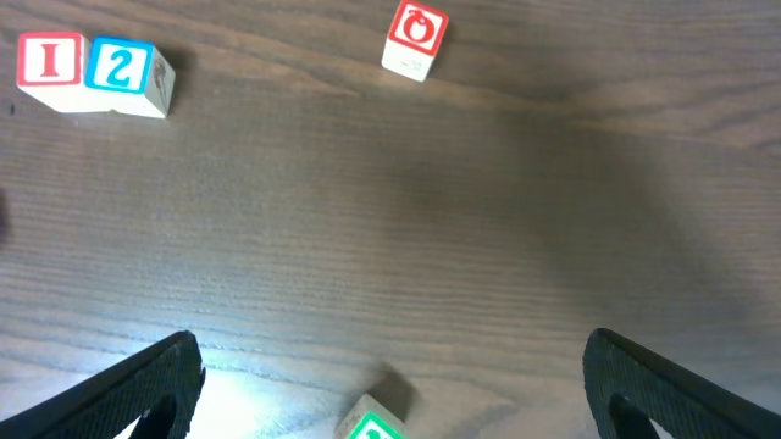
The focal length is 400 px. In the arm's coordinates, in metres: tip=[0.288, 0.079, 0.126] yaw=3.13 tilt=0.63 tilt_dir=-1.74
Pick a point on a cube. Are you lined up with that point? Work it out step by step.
Cube: at (419, 26)
Going straight down, the gripper lands at: (359, 323)
Offset right in the picture ≈ 0.028 m
Offset up in the picture ≈ 0.168 m
Picture right, in the arm's axes = (cos(yaw), sin(yaw)) = (cos(3.13), sin(3.13)) = (-1.000, 0.012)
Picture up, in the arm's axes = (-sin(yaw), cos(yaw)) = (-0.012, -1.000)
Move = offset right × picture right + offset up × picture up = 0.028 × (-1.000, 0.012) + 0.168 × (-0.012, -1.000) = (-0.030, -0.168) m
Target = tip + move = (0.288, 0.079) + (-0.030, -0.168) = (0.258, -0.089) m
Distance to move = √((-0.030)² + (-0.168)²) = 0.171 m
Lined up (within 0.02 m)? 0.171 ≥ 0.02, so no
